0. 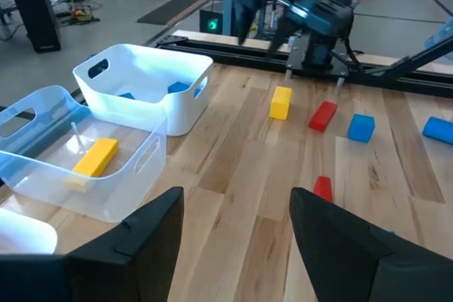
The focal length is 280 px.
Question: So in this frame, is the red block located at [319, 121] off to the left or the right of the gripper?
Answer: Right

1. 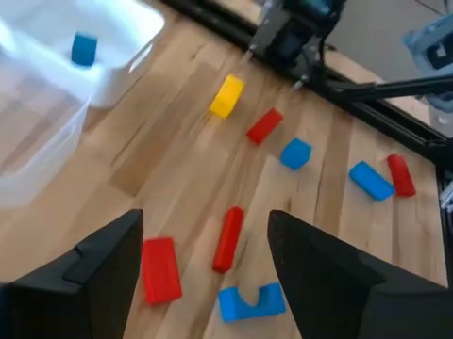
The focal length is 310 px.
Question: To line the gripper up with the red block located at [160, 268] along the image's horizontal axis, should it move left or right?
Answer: Left

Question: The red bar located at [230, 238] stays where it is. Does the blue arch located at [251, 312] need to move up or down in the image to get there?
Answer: Up

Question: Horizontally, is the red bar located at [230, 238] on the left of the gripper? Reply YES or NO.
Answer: NO

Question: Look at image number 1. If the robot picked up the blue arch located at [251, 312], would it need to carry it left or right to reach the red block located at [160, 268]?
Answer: Left

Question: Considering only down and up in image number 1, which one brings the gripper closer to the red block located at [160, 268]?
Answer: Down

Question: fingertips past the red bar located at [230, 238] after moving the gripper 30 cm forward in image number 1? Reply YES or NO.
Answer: YES

